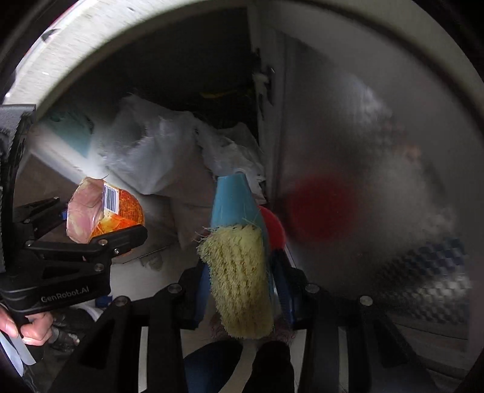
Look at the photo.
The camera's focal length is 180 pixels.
The estimated width of the scrubbing brush near <234, 253> is 3.4 cm.
